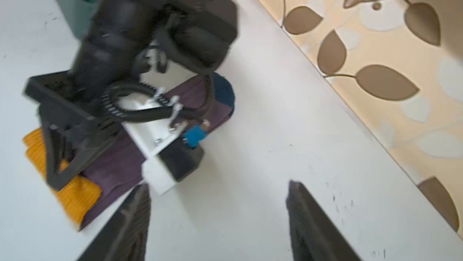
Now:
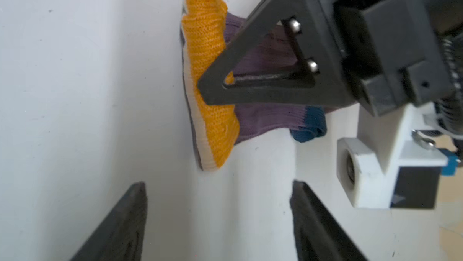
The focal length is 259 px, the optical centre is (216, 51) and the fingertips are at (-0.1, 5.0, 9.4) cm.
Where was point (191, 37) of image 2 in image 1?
[34, 157]
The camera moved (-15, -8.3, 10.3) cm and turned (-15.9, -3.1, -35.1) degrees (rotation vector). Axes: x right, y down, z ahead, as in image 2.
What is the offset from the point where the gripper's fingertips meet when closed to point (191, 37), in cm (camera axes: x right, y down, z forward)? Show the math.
In image 1: (34, 157)
Lens distortion: small
With the camera's turn undone = (34, 157) rotated by (15.9, 3.1, 35.1) degrees = (50, -29)
Disparity in x = 50 - 191 = -141 px
Pixels from centre = 50 - 216 = -166 px
Depth = (focal length × move right - pixels from centre × move ahead) / disparity = (259 × (-15) - (-166) × 10.3) / (-141) = (-3885 - (-1709.8)) / (-141) = -2175.2 / (-141) = 15.4 cm
Right of the camera = (x - centre x) × depth / focal length = (191 - 216) × 15.4 / 259 = -1.5 cm
Down from the camera = (y - centre y) × depth / focal length = (37 - 51) × 15.4 / 259 = -0.8 cm
From the fingertips = (right, down, depth) - fingertips = (-1.5, -0.8, 15.4) - (-0.1, 5.0, 9.4) = (-1.4, -5.8, 6.0) cm
Between the fingers? no
